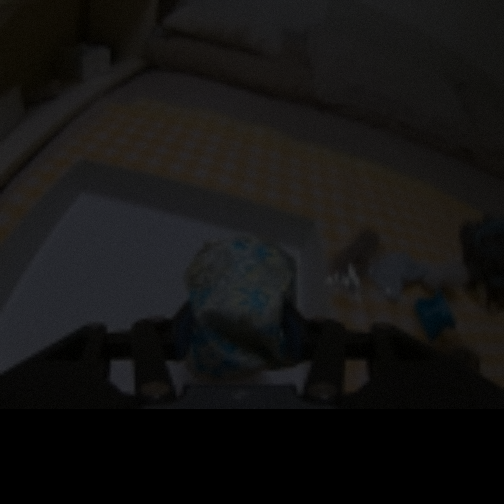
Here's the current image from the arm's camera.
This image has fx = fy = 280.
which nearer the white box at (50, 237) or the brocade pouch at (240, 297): the brocade pouch
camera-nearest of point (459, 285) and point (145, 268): point (145, 268)
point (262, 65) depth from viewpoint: 79cm
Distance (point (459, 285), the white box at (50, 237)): 55cm
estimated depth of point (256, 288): 12cm
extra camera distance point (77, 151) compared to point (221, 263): 26cm
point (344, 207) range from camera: 46cm
